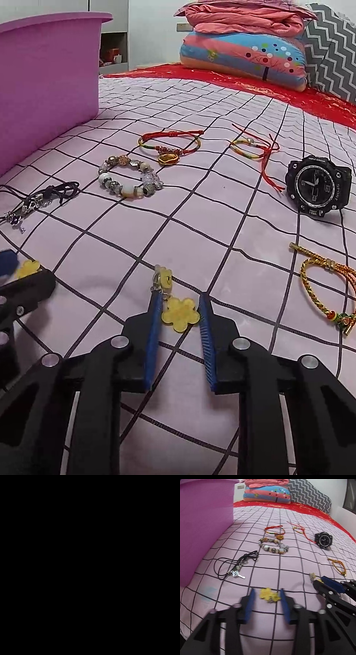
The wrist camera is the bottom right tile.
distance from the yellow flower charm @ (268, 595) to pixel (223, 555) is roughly 128 millimetres
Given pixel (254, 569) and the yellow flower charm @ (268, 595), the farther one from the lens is pixel (254, 569).
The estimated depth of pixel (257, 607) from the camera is 107 millimetres.
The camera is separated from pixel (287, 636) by 81 millimetres.
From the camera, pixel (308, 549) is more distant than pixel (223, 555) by 42 millimetres.
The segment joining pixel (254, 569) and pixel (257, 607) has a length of 69 millimetres.
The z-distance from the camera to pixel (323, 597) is 118 millimetres.
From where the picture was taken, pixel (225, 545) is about 185 millimetres away.
